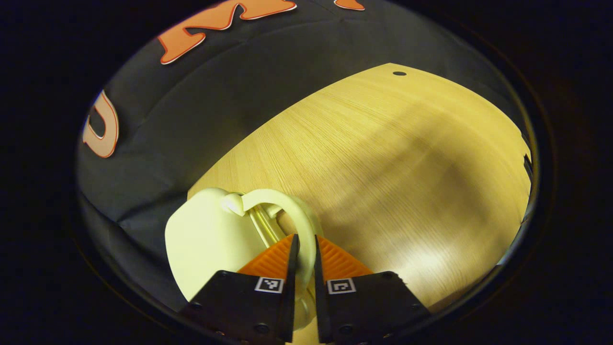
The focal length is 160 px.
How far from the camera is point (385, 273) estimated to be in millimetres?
64

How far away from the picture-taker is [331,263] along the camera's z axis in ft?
0.294

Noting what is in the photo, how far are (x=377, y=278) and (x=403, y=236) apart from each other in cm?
13.2

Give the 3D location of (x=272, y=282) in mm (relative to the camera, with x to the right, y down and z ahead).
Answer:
(-18, 65, 61)

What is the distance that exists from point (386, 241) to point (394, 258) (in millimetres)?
30

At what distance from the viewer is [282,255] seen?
101mm

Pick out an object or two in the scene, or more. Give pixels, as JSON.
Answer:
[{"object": "small pale cream suitcase", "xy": [205, 244]}, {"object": "light wooden table", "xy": [392, 143]}]

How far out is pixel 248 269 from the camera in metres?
0.077

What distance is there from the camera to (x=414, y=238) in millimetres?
147

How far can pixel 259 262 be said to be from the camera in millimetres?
88

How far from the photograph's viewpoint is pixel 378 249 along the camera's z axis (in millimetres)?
164

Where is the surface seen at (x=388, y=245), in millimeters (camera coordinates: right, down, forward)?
(107, 105, 160)

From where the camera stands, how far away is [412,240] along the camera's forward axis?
14.7cm

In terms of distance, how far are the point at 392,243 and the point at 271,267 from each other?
159 mm

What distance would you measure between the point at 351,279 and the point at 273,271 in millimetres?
49
